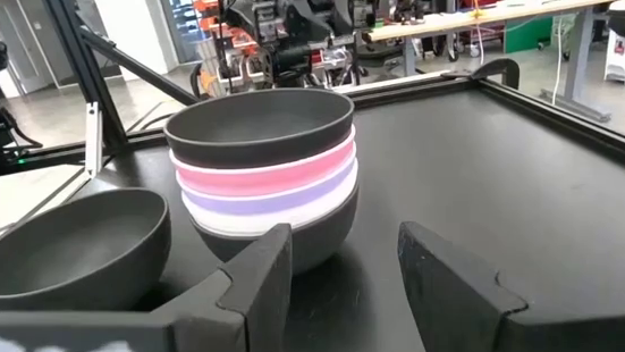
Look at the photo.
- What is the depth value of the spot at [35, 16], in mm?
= 4963
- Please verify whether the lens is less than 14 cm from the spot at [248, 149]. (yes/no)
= No.
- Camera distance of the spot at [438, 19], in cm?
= 265.8
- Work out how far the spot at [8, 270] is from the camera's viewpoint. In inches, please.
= 12.0
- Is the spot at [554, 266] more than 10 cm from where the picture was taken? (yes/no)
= Yes.
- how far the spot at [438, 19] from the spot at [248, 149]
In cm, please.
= 283.6
